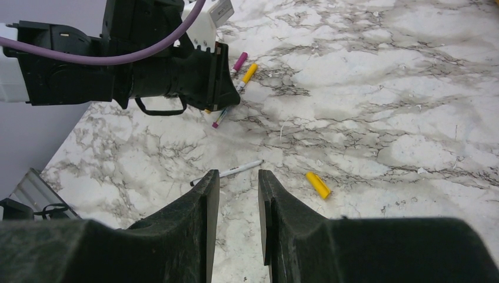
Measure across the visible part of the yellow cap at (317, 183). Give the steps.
Real size ≈ 3.9 cm
Edges: (308, 172), (327, 195)
Size in pixels = √((327 − 308)² + (195 − 172)²) = 30 px
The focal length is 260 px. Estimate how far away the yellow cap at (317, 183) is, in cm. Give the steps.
Depth = focal length × real size ÷ size in pixels = 260 × 3.9 ÷ 30 = 33.8 cm
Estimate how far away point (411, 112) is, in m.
0.339
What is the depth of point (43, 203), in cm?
56.0
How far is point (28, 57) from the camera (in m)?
0.221
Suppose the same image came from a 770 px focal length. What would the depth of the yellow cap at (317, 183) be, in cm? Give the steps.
Depth = focal length × real size ÷ size in pixels = 770 × 3.9 ÷ 30 = 100.1 cm
